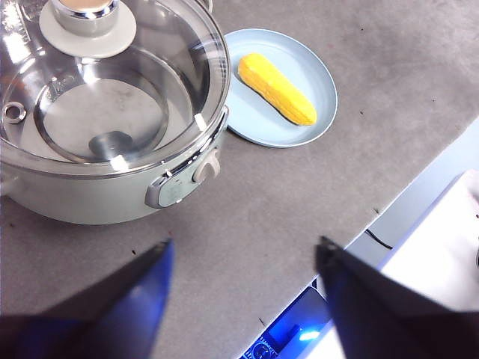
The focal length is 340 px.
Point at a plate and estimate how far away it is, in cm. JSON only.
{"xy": [253, 119], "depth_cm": 46.9}
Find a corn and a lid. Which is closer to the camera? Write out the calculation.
Corn: at (257, 71), depth ≈ 46.2 cm
Lid: at (85, 115), depth ≈ 36.9 cm
Comparison: 36.9 < 46.2
Answer: lid
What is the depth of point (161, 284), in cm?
9.4
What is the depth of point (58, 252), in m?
0.351
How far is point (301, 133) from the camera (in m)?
0.477
